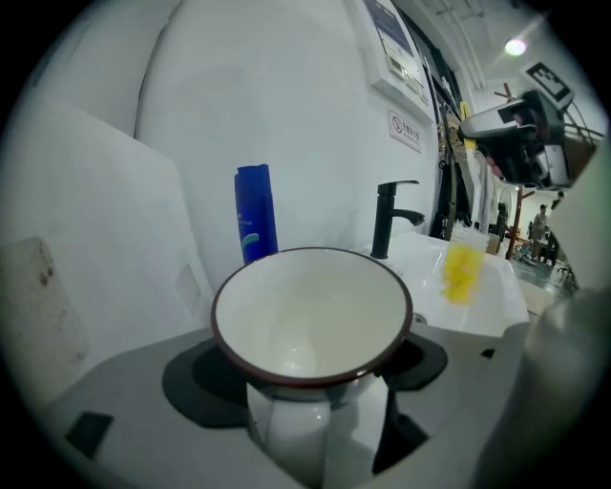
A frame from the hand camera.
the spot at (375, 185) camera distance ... 405 mm
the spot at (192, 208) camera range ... 212 mm
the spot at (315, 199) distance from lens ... 325 mm
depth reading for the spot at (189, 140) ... 177 mm
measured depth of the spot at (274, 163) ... 262 mm
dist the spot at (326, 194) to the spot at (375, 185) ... 192 mm
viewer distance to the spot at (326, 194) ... 334 mm
